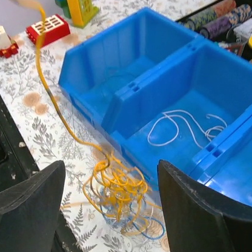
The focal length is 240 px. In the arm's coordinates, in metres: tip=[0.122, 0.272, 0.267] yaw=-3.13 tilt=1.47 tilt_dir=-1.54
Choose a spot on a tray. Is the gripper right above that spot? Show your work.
Tray: pixel (100, 79)
Spot straight below the gripper: (127, 241)
Offset right in the picture: about -0.050 m
Offset up in the picture: about 0.329 m
Picture right, in the arm's axes = (cos(yaw), sin(yaw)) = (cos(-3.13), sin(-3.13)) = (-1.000, -0.012)
Picture up, in the arm's axes = (-sin(yaw), cos(yaw)) = (0.012, -1.000)
Move = offset right * picture right + offset up * picture up = -0.050 * (-1.000, -0.012) + 0.329 * (0.012, -1.000) = (0.054, -0.328) m
Target = tip + move = (0.122, 0.272) + (0.054, -0.328) = (0.176, -0.056) m
Length of the move = sqrt(0.054^2 + (-0.328)^2) = 0.332 m
Lined up (within 0.02 m)? 0.332 >= 0.02, so no
